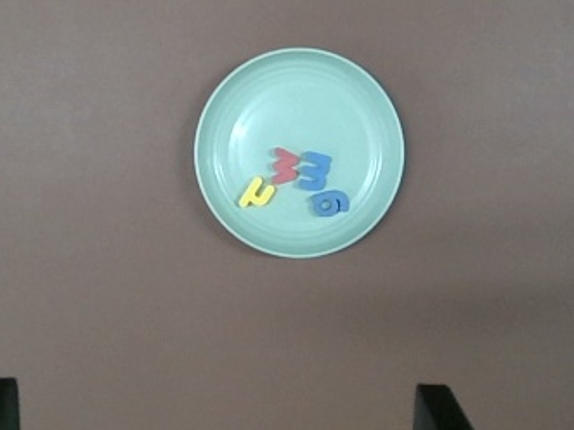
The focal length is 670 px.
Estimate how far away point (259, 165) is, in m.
0.660
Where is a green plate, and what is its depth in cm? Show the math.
Position in the image: (302, 103)
Opposite edges: (195, 153), (403, 153)
Apparent span = 403 − 195 = 208 px
Actual span ≈ 19.9 cm
Distance from the camera = focal length × actual span ÷ apparent span = 670 × 19.9 ÷ 208 = 64.1 cm
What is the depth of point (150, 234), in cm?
66.6
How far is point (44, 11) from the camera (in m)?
0.660
